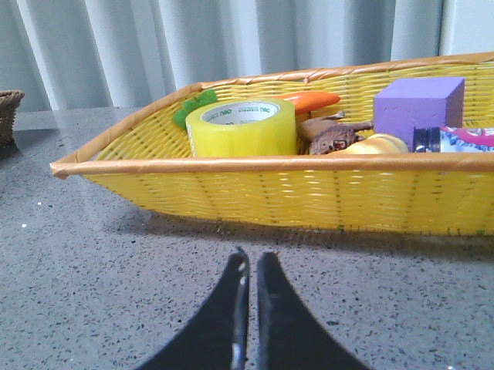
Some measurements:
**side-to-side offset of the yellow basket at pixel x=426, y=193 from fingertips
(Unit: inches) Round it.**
4in right

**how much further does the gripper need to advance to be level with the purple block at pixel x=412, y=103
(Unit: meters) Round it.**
0.22m

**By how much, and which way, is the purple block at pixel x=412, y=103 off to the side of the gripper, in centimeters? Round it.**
14cm right

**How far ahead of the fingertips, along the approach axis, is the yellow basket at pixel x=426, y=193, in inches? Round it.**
4in

